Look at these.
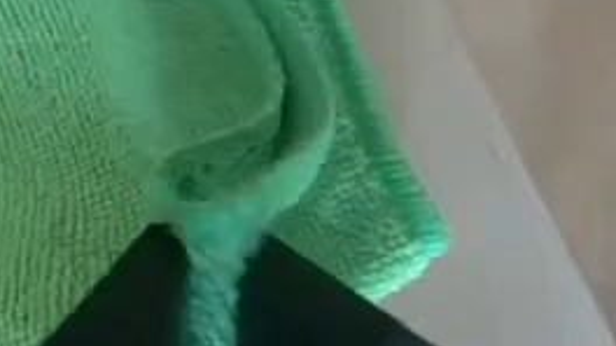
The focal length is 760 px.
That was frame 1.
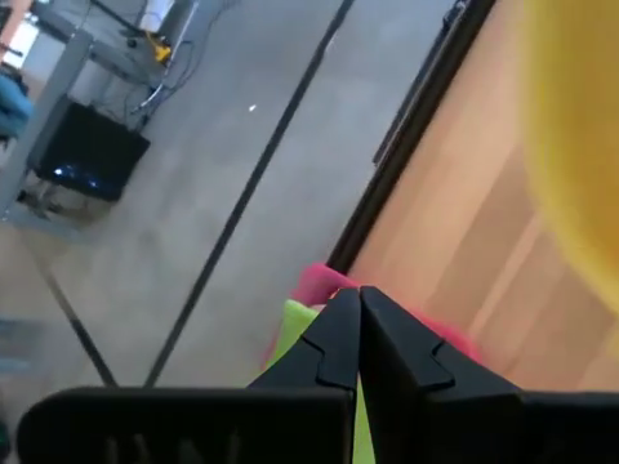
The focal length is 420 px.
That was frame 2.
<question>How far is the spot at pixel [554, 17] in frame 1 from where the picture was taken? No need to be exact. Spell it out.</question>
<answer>seventeen centimetres</answer>
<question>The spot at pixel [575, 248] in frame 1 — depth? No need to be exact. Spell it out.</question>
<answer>seventeen centimetres</answer>
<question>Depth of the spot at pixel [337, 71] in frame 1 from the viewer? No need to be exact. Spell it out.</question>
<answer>sixteen centimetres</answer>
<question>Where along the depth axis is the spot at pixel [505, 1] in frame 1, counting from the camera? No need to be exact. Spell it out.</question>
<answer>seventeen centimetres</answer>
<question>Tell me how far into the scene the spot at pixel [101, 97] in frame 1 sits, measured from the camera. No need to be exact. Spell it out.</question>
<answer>fifteen centimetres</answer>
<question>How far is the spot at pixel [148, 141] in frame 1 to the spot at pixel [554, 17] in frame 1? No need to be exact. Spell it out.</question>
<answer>nine centimetres</answer>
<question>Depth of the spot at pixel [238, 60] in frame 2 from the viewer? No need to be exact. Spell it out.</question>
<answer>two hundred thirty-seven centimetres</answer>
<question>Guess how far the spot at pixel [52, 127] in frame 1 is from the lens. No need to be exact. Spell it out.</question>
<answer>fifteen centimetres</answer>
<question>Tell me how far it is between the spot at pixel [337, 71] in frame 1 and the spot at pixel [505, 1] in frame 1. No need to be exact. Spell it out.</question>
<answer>four centimetres</answer>
